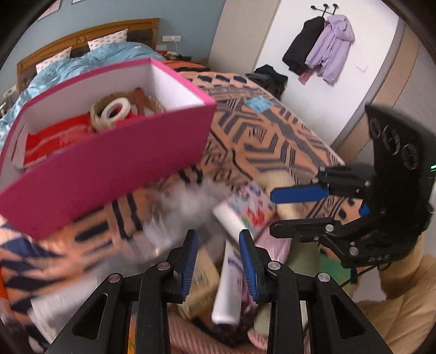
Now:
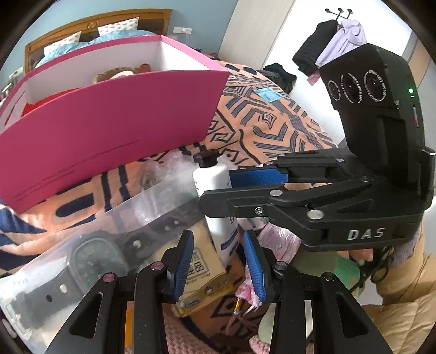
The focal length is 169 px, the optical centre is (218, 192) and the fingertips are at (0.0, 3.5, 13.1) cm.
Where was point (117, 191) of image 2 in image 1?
[128, 218]
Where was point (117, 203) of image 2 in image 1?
[130, 230]
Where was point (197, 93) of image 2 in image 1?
[189, 129]
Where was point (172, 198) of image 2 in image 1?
[178, 224]
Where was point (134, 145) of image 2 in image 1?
[136, 175]
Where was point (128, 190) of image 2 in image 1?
[139, 217]
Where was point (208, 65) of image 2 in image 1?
[198, 95]
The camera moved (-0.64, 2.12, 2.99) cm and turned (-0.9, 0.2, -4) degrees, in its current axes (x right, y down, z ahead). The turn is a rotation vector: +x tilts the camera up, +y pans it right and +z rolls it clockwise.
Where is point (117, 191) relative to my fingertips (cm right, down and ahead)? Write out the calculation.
Same point in image 1: (128, 218)
Lens distortion: too large to triangulate
Depth ≈ 14.8 cm
Right of the camera ≈ -10.2 cm
Down from the camera ≈ -0.1 cm
Offset = (right, down, depth) − fingertips = (-10.2, -0.1, 14.8) − (0.0, 3.5, 13.1) = (-10.2, -3.6, 1.7) cm
Between the fingers? no
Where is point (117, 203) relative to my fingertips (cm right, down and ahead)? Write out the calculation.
Same point in image 1: (130, 230)
Lens distortion: too large to triangulate
Depth ≈ 14.0 cm
Right of the camera ≈ -9.7 cm
Down from the camera ≈ 1.1 cm
Offset = (right, down, depth) − fingertips = (-9.7, 1.1, 14.0) − (0.0, 3.5, 13.1) = (-9.7, -2.4, 0.9) cm
Between the fingers? no
